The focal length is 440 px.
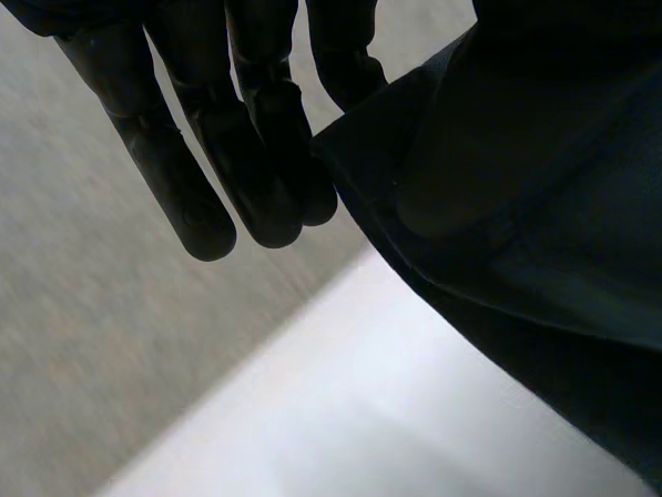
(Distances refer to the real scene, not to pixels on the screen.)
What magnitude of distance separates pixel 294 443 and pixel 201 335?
0.25 metres

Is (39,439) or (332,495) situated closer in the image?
(332,495)

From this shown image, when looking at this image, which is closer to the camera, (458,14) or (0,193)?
(0,193)

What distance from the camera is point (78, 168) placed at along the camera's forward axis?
0.53m

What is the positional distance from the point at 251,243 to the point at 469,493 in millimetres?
441

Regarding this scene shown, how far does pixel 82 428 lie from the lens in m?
0.54

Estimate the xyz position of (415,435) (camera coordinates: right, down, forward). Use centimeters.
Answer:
(6.4, 14.2, 32.8)

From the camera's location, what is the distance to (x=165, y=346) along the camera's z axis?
22.84 inches

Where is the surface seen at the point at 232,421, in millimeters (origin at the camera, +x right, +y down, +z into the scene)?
(-116, 204, 508)

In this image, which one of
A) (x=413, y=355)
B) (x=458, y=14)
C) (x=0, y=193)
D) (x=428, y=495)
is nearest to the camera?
(x=428, y=495)

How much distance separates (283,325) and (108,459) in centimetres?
28.7

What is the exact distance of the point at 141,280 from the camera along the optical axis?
0.56 m

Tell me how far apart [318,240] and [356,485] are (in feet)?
1.32

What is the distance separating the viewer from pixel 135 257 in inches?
22.03

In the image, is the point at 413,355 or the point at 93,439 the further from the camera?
the point at 93,439

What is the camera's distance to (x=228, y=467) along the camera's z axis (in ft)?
1.42

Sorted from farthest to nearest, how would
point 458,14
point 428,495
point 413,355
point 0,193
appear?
point 458,14, point 0,193, point 413,355, point 428,495

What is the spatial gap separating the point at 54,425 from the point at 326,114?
559mm

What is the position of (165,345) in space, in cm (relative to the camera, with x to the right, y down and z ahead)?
(-22.3, 13.1, 58.0)

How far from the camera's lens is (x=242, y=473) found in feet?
1.35

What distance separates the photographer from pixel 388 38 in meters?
0.71

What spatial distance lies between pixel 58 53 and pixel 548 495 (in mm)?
644

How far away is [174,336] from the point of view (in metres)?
0.58
